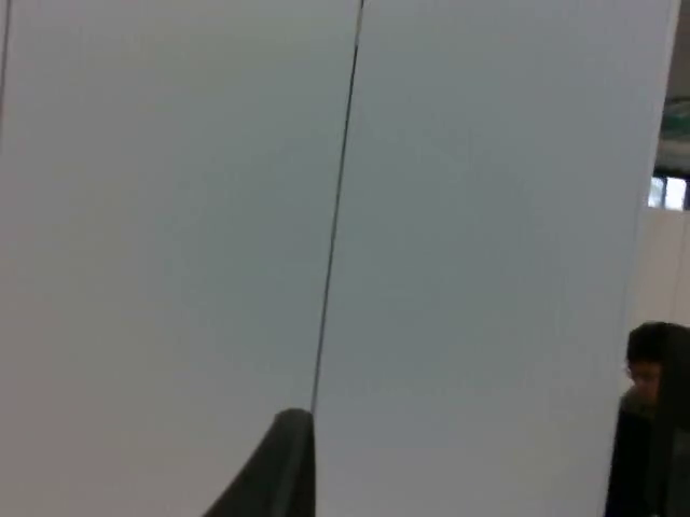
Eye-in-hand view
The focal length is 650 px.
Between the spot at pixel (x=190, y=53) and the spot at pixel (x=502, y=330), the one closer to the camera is the spot at pixel (x=190, y=53).
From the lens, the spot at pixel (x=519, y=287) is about sixty-three centimetres away.
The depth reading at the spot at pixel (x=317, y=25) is fifty-three centimetres.
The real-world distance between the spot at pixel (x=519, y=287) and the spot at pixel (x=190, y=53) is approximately thirty-six centimetres.
